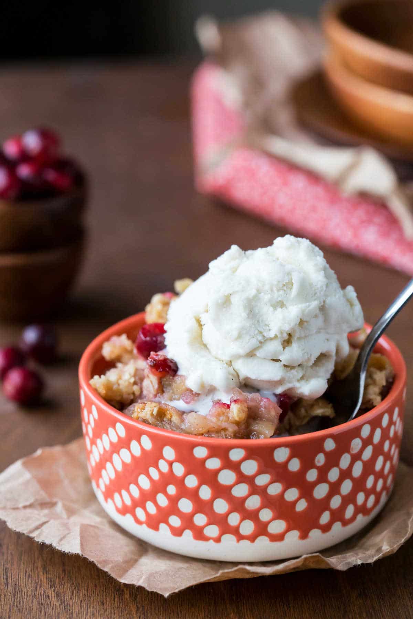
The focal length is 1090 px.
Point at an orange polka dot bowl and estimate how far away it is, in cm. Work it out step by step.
Position in the image: (240, 476)
Edge pixels: (89, 467), (391, 484)
Size in the image = √((391 − 89)² + (484 − 467)²) = 302 px
Physical size ≈ 9.9 cm
Distance from the camera = focal length × physical size / size in the image = 1090 × 9.9 / 302 = 35.7 cm
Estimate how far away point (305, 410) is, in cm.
37.2
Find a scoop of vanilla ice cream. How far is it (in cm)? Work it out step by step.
Position in the image: (264, 321)
Edge pixels: (167, 343), (357, 299)
Size in the image = √((357 − 167)² + (343 − 299)²) = 195 px
Physical size ≈ 6.5 cm
Distance from the camera = focal length × physical size / size in the image = 1090 × 6.5 / 195 = 36.3 cm
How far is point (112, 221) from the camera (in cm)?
68.7
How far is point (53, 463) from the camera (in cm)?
41.9
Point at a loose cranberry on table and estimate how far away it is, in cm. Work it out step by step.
Position in the image: (40, 343)
Edge pixels: (30, 324), (51, 362)
Size in the image = √((51 − 30)² + (362 − 324)²) = 43 px
Physical size ≈ 2.1 cm
Distance from the camera = focal length × physical size / size in the image = 1090 × 2.1 / 43 = 53.2 cm
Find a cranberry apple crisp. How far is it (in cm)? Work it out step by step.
Position in the image: (204, 414)
Edge pixels: (93, 377), (375, 405)
Size in the image = √((375 − 93)² + (405 − 377)²) = 283 px
Physical size ≈ 9.6 cm
Distance from the camera = focal length × physical size / size in the image = 1090 × 9.6 / 283 = 37.0 cm
